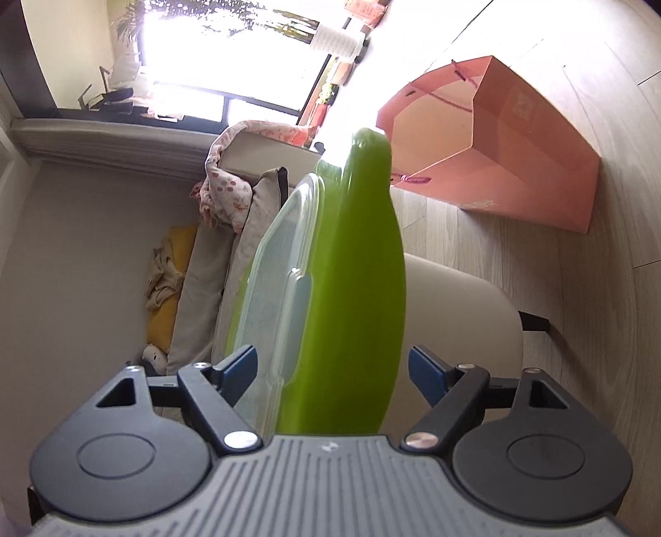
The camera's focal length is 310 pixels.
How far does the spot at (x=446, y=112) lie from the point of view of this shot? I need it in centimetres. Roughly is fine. Maybe 44 centimetres.
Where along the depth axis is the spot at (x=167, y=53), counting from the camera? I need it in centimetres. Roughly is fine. The camera is 225 centimetres from the spot at (x=167, y=53).
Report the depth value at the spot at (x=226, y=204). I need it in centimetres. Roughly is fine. 122 centimetres.
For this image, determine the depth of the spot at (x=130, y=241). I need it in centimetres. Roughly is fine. Maybe 175 centimetres.
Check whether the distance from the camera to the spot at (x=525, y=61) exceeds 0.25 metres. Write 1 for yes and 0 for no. 1
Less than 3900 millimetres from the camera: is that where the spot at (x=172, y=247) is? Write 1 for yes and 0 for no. 1
